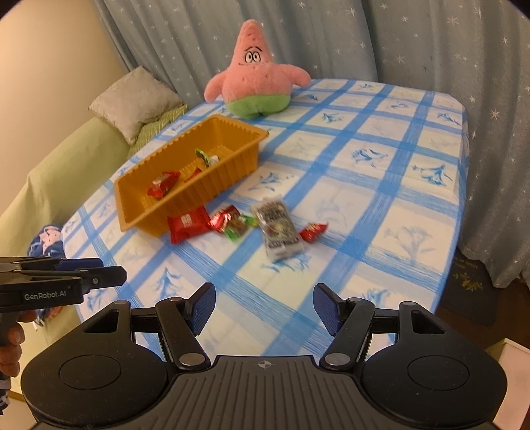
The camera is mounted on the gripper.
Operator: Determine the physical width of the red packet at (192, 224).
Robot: Around 3 centimeters, I'd say.
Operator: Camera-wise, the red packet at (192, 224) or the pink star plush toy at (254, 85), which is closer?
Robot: The red packet is the nearer one.
